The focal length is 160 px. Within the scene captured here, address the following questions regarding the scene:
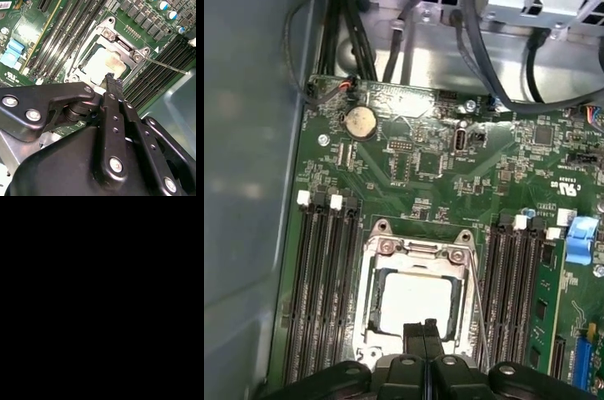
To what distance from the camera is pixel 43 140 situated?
0.296 metres

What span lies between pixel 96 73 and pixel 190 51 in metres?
0.115

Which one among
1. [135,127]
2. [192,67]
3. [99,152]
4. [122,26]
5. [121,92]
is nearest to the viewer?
[99,152]

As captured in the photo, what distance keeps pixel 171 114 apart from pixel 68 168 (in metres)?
0.171

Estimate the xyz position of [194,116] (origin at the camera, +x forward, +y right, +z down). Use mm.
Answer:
(172, 104, 20)

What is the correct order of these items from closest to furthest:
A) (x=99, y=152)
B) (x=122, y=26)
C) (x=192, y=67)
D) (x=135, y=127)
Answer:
(x=99, y=152), (x=135, y=127), (x=122, y=26), (x=192, y=67)

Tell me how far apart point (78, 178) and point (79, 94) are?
0.177 ft

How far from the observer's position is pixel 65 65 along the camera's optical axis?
8.16 inches

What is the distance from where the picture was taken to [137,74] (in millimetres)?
213

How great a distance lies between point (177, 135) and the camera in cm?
17.6

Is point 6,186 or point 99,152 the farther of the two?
point 6,186

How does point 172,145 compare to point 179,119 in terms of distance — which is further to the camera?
point 179,119

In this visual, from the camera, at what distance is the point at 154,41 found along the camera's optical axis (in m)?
0.191

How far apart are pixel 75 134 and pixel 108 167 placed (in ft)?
0.080

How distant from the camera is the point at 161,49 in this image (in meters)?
0.196

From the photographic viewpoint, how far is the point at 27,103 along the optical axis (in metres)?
0.076

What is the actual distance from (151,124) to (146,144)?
3.3cm

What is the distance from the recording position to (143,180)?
0.237 feet

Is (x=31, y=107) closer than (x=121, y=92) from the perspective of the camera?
Yes

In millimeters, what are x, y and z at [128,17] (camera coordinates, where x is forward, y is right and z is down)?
(178, 34, -89)

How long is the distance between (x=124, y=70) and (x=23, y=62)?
13.1cm

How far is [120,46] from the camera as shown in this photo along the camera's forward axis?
0.619ft

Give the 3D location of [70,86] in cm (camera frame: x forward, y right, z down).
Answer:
(10.7, -1.8, -0.7)
